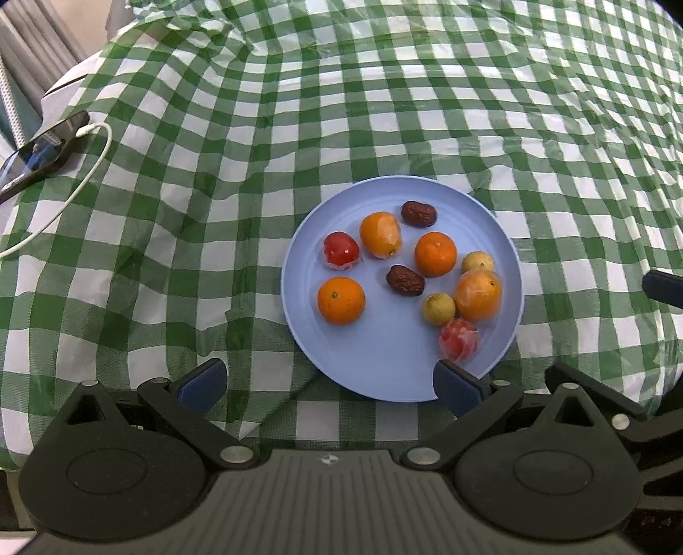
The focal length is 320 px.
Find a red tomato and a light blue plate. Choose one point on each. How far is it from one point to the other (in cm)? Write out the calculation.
Red tomato: pixel (340, 249), depth ≈ 26.3 cm
Light blue plate: pixel (383, 357), depth ≈ 24.1 cm
Offset in the image plane ≈ 9.2 cm
Depth offset = 26.3 − 24.1 = 2.2 cm
Distance = √(offset in the image plane² + depth offset²) = √(9.2² + 2.2²) = 9.5 cm
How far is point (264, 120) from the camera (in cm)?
37.6
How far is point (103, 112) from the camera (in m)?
0.23
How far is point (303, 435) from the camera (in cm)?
22.7
